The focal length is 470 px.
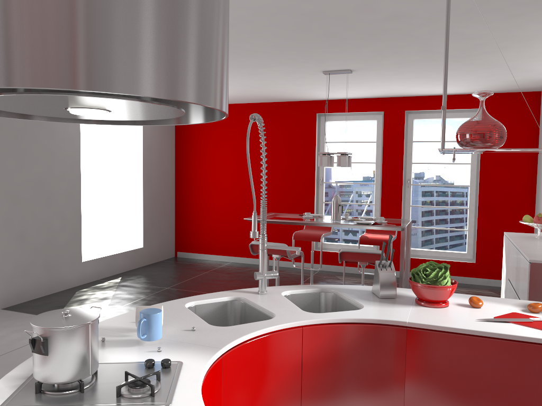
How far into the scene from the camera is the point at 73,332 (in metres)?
1.31

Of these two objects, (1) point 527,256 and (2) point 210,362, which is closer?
(2) point 210,362

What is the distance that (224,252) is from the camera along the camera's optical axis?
783 cm

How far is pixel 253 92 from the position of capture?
6470 millimetres

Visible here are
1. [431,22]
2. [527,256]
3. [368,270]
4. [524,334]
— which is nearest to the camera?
[524,334]

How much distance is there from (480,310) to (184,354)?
1.41 meters

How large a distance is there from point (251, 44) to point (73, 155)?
309 centimetres

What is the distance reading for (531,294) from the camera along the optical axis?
3.56 meters

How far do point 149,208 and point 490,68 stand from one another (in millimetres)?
5151

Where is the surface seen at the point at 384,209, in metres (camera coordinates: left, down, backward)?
(-1.66, 0.09, -6.85)

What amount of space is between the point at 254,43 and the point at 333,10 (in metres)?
1.02

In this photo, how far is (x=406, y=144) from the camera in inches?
268

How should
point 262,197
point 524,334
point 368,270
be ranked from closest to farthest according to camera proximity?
1. point 524,334
2. point 262,197
3. point 368,270

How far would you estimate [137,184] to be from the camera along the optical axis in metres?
7.29

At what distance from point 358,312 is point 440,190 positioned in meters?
4.99

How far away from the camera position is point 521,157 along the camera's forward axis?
6.18m

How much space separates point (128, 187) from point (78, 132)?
154 cm

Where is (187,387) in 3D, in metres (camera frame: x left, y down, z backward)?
(0.25, 0.55, -1.38)

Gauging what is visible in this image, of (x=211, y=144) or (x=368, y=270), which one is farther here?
(x=211, y=144)

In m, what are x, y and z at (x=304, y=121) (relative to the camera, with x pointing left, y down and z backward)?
(-0.51, -1.26, -7.21)

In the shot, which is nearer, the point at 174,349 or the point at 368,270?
the point at 174,349

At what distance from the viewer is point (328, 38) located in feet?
12.5

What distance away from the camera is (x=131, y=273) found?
22.4 feet
